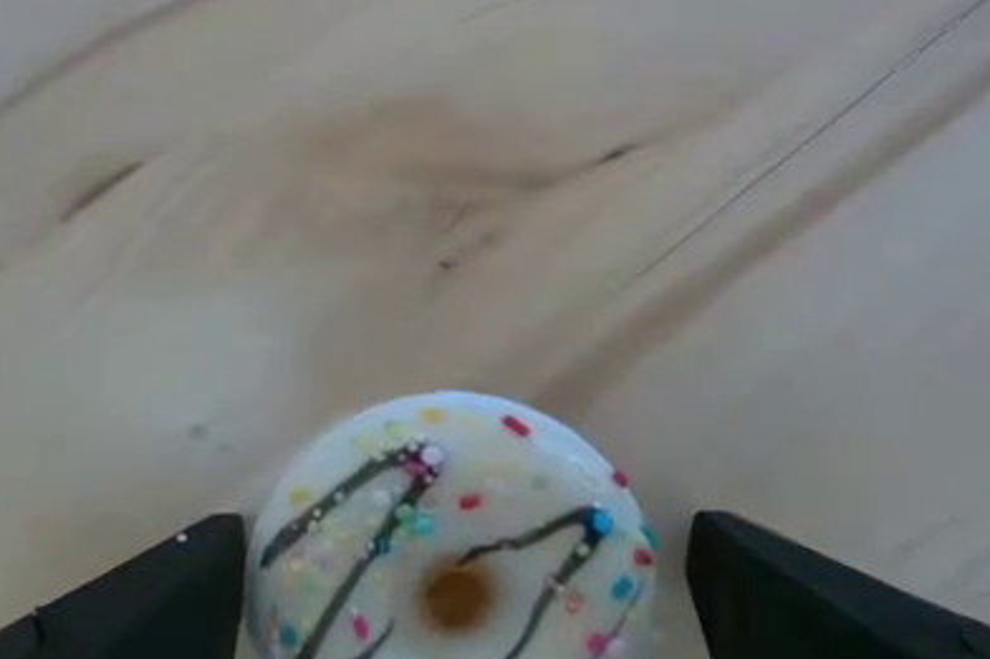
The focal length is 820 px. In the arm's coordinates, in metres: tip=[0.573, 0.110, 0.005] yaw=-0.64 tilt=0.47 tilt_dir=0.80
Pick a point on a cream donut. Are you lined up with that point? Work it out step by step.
Cream donut: pixel (453, 579)
Where the gripper would land: (475, 555)
Gap right in the image ≈ -0.005 m
Gap up in the image ≈ -0.001 m
Image right, in the arm's axes = (cos(yaw), sin(yaw)) = (cos(-0.64), sin(-0.64)) = (0.802, -0.597)
Image up, in the arm's axes = (-sin(yaw), cos(yaw)) = (0.597, 0.802)
Move = gap right × image right + gap up × image up = -0.005 × (0.802, -0.597) + (-0.001) × (0.597, 0.802) = (-0.005, 0.002) m
Goal = tip + move = (0.573, 0.110) + (-0.005, 0.002) = (0.568, 0.112) m
Length of the move = √((-0.005)² + 0.002²) = 0.005 m
Lined up (within 0.02 m)? 0.005 < 0.02, so yes
